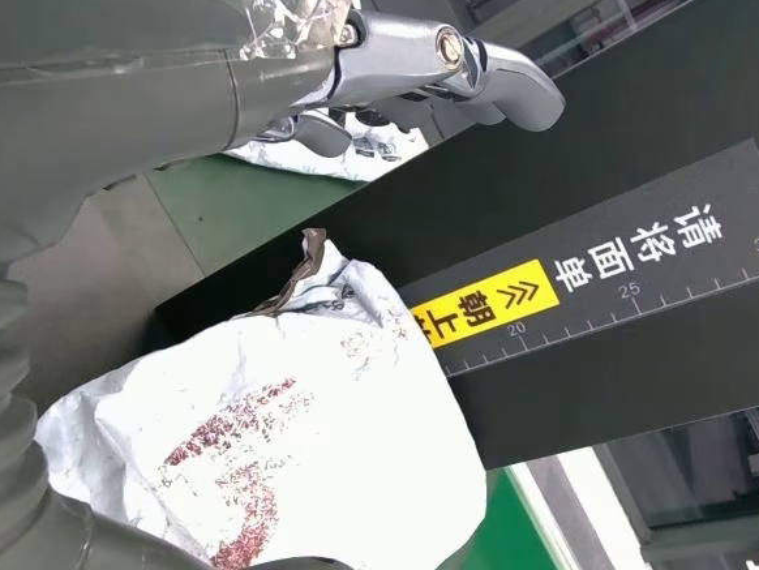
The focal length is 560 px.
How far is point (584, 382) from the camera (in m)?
0.206
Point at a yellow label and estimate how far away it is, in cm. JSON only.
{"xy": [511, 295], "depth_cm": 20.7}
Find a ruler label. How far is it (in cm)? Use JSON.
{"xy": [689, 236], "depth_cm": 17.7}
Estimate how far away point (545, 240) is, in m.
0.196
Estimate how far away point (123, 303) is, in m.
0.270
